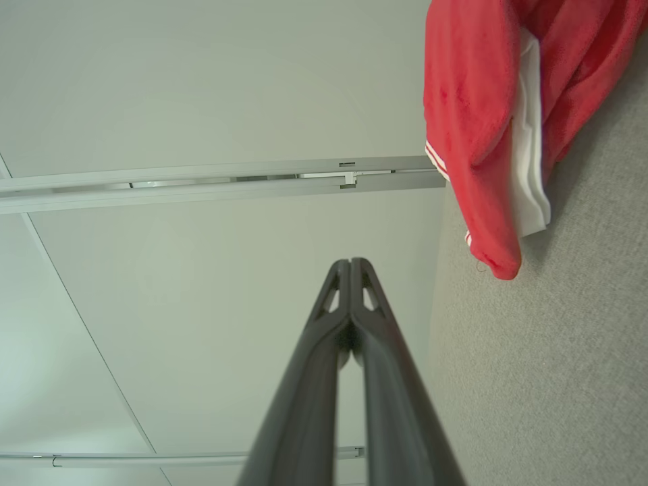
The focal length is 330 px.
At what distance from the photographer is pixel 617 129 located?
14.6 centimetres

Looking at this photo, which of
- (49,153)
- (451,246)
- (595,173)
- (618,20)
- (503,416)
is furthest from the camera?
(49,153)

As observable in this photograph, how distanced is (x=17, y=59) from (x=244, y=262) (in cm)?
51.2

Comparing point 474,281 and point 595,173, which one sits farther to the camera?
point 474,281

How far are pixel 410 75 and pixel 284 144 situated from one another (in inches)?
9.63

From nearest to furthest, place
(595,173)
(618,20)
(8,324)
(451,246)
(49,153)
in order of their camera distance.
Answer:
(618,20)
(595,173)
(451,246)
(49,153)
(8,324)

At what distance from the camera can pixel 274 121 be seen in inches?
22.99

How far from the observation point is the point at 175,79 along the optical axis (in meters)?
0.557

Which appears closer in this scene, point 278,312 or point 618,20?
point 618,20

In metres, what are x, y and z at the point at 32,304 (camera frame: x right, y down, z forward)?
(-0.680, 0.142, 0.789)

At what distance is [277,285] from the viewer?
2.446 feet

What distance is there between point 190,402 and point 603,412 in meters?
1.000

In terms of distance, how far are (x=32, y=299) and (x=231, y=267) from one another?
0.483m

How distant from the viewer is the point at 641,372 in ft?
0.460

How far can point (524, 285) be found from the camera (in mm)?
224

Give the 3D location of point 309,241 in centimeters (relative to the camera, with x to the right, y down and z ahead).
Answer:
(-2.9, -0.4, 69.2)

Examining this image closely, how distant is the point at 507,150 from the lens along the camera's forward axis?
0.163 m

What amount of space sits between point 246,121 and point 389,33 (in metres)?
0.276

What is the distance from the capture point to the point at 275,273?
2.400ft

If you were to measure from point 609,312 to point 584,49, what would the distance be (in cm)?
12.3

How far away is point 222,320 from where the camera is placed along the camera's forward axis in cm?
79.6

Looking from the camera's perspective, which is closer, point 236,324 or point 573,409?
point 573,409

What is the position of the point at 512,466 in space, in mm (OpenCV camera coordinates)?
(149, 176, 252)
